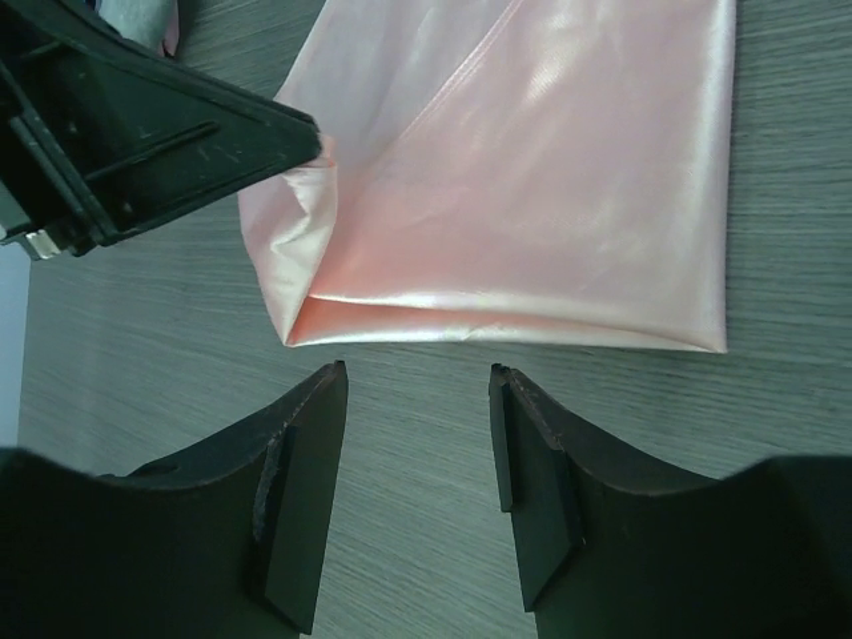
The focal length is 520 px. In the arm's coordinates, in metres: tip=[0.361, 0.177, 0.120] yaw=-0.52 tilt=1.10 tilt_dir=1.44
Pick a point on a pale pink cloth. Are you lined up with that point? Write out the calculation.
Pale pink cloth: pixel (525, 189)
Going straight down, the gripper lands at: (557, 377)
Offset right in the picture ≈ -0.012 m
Offset up in the picture ≈ 0.087 m
Picture right, in the arm's axes = (cos(yaw), sin(yaw)) = (cos(-0.52), sin(-0.52)) = (0.868, -0.497)
Picture up, in the arm's axes = (-sin(yaw), cos(yaw)) = (0.497, 0.868)
Move = offset right * picture right + offset up * picture up = -0.012 * (0.868, -0.497) + 0.087 * (0.497, 0.868) = (0.033, 0.081) m
New position = tip + move = (0.361, 0.177) + (0.033, 0.081) = (0.394, 0.258) m
Length of the move = sqrt(0.033^2 + 0.081^2) = 0.087 m
Lined up (within 0.02 m)? 0.087 >= 0.02, so no
